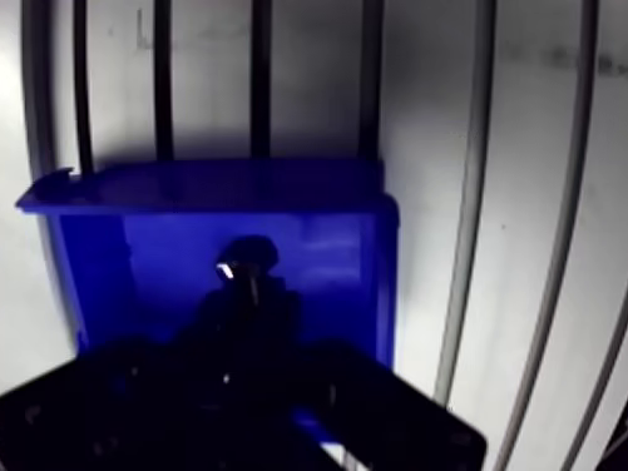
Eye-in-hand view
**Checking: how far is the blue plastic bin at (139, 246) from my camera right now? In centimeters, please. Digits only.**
24.2

